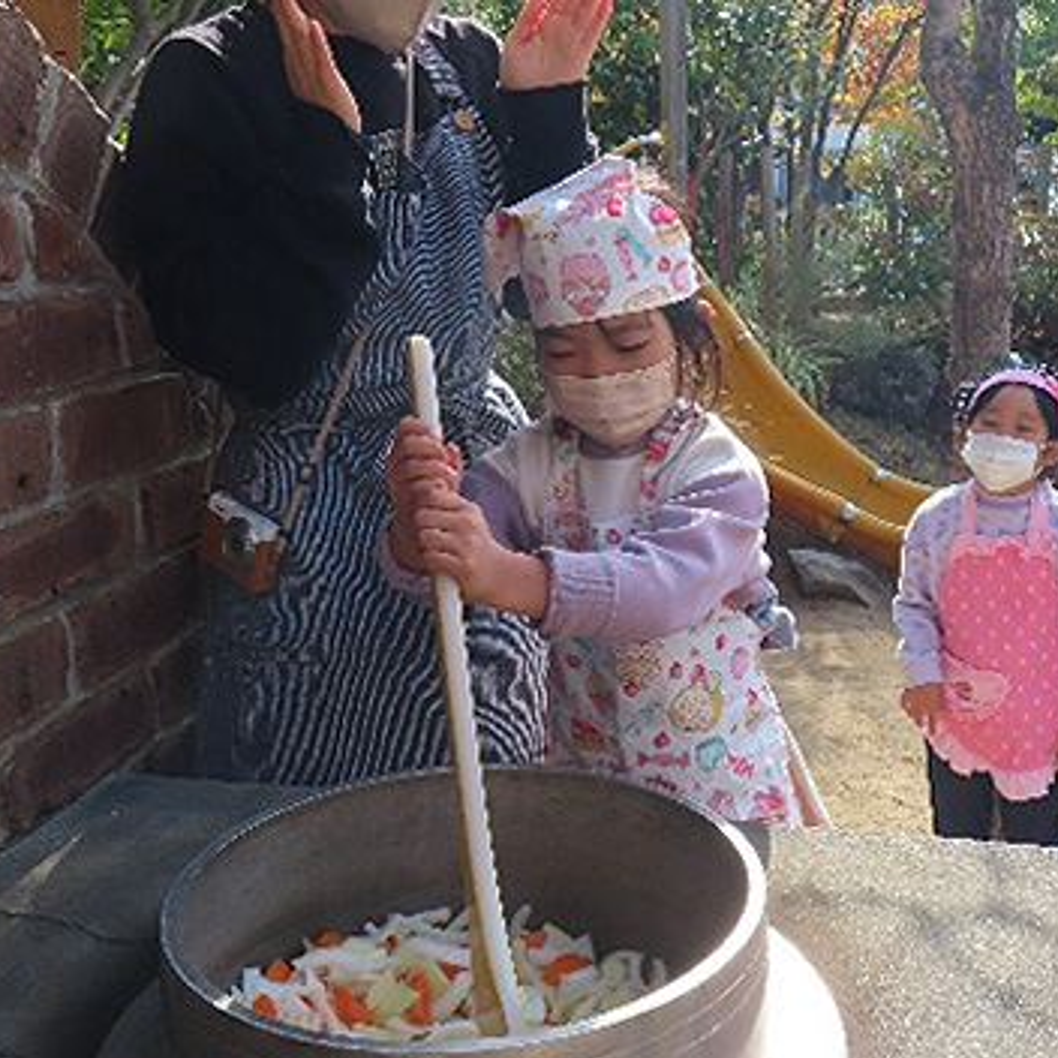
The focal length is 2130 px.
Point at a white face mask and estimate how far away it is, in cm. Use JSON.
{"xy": [614, 401], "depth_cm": 182.7}
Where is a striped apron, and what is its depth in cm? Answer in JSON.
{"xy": [335, 593], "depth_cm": 180.4}
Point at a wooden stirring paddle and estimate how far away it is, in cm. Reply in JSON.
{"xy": [464, 767], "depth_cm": 143.3}
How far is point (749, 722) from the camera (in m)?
1.934
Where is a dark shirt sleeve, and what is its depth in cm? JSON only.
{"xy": [241, 211], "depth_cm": 171.8}
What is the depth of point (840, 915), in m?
1.587
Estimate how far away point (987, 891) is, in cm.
160.3
